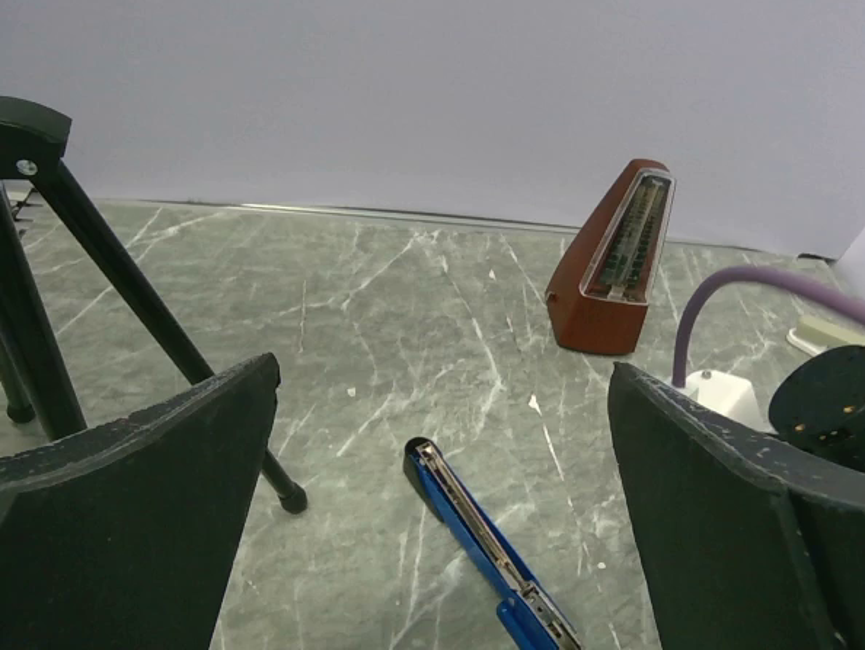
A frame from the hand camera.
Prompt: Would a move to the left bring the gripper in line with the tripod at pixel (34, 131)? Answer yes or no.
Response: yes

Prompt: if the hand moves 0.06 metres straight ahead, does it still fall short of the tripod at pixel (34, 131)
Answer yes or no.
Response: yes

